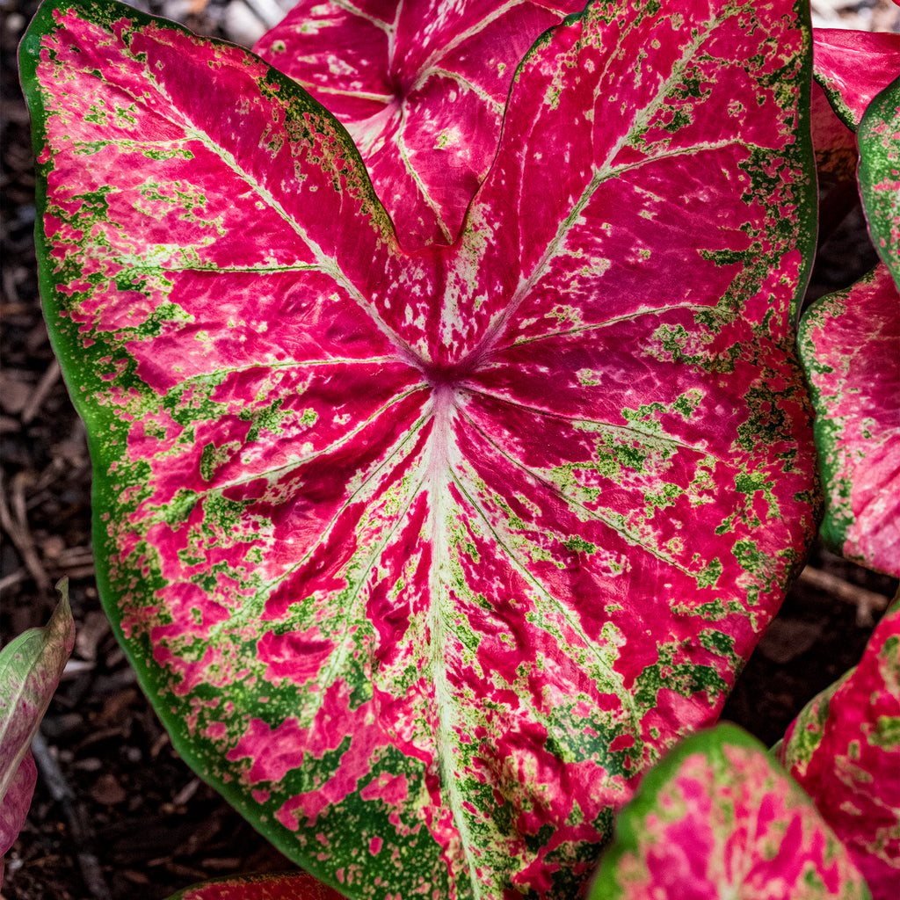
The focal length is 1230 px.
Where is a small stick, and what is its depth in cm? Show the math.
Pixel: (846, 593)
Edge pixels: (802, 569), (886, 608)
Apparent span = sqrt((886 - 802)^2 + (608 - 569)^2) = 93 px
Physical span ≈ 3.0 cm
Depth = focal length * physical span / apparent span = 1230 * 3.0 / 93 = 39.7 cm
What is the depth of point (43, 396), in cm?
45.3
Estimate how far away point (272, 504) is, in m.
0.27
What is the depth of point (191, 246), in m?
0.27
